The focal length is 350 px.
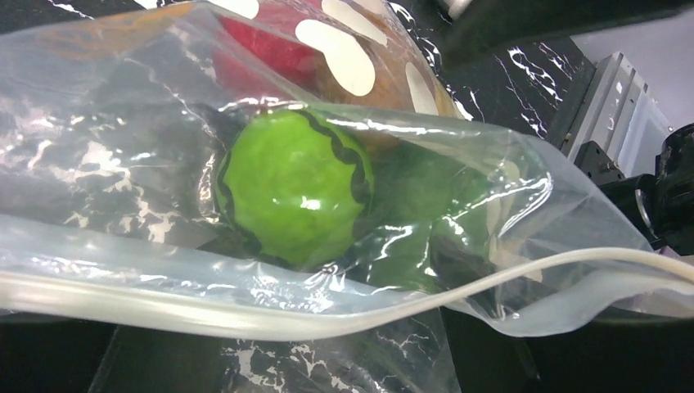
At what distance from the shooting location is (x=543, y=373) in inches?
2.66

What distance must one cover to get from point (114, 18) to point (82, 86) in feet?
0.159

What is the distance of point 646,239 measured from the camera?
0.946ft

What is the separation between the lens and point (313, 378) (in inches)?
8.19

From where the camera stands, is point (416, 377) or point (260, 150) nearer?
point (260, 150)

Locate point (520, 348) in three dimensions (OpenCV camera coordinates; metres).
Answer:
(0.039, 0.032, 0.077)

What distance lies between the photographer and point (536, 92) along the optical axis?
1.268 ft

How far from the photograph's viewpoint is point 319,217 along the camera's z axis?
15.6cm

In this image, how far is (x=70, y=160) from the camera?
0.606 feet

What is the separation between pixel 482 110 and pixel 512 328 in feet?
0.983

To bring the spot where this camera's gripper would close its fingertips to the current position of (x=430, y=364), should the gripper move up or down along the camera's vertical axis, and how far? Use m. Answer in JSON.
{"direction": "down", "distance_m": 0.097}

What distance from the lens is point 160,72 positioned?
0.212 metres

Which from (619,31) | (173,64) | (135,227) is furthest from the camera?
(619,31)

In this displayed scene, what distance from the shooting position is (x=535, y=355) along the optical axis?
7.0cm

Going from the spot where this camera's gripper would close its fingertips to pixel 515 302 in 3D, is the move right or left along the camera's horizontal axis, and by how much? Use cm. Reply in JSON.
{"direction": "right", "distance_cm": 4.3}

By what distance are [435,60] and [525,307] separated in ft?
0.974

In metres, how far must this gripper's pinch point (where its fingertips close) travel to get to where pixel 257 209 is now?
0.038

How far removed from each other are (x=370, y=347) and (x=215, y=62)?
0.202m

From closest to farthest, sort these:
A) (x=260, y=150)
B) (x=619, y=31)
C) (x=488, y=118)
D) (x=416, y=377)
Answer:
(x=260, y=150)
(x=416, y=377)
(x=488, y=118)
(x=619, y=31)

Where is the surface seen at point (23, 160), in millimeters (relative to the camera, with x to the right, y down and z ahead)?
(-160, -20, 176)

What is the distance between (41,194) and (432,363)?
25.4cm

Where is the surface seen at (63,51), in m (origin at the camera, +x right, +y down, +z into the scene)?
(-0.155, -0.083, 0.195)

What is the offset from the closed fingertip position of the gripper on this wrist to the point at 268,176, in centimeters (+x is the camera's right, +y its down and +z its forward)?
(-3.0, -2.8, 0.8)

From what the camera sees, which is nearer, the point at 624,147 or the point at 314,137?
the point at 314,137

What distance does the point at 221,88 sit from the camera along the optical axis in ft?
0.682

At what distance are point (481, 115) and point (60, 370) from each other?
0.349m

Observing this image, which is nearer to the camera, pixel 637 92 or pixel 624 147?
pixel 624 147
